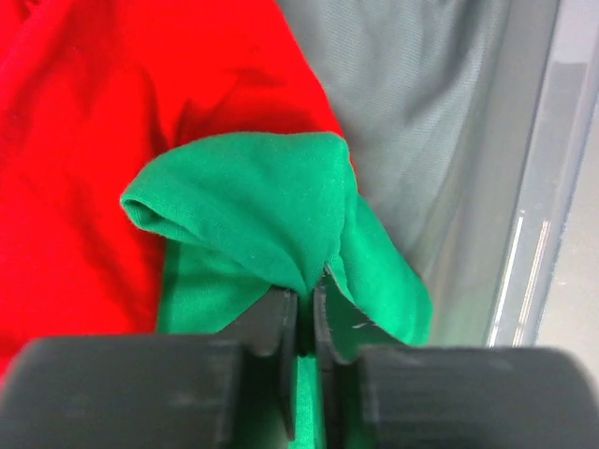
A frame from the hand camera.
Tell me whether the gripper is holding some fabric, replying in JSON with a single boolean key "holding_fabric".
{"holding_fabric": true}

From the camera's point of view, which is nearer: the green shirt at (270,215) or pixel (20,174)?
The green shirt at (270,215).

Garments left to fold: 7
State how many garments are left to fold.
7 garments

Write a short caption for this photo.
Gripper pinching colorful fabric

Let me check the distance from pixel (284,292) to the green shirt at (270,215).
32 millimeters.

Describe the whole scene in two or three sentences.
A dark two-fingered gripper pinches a piece of green fabric, bunching it up between its fingertips. Red fabric lies to the left and gray fabric lies behind it. Along the right side is the clear plastic edge of what looks like a bin.

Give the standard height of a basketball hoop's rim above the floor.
10 feet (about 3.05 m)

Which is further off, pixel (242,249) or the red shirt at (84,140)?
The red shirt at (84,140).

